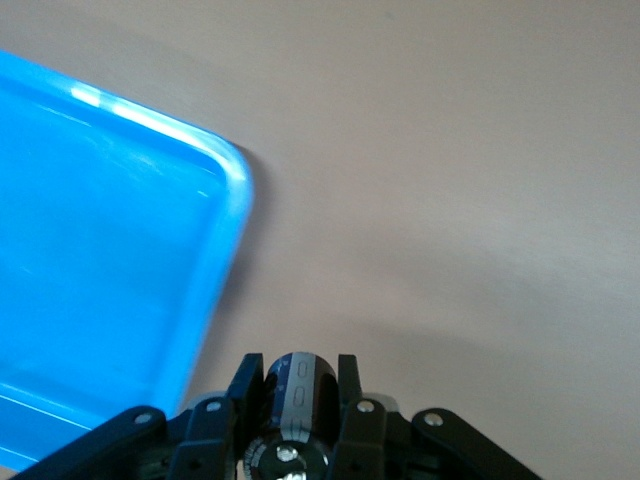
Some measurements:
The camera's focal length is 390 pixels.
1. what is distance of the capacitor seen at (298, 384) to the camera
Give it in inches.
5.3 inches
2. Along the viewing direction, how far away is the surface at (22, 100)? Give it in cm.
26.6 centimetres
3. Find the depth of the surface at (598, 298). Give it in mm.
274 millimetres
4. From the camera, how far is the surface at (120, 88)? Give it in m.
0.265 metres
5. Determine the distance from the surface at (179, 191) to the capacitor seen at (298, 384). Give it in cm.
18.6 centimetres
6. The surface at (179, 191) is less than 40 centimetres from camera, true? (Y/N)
Y
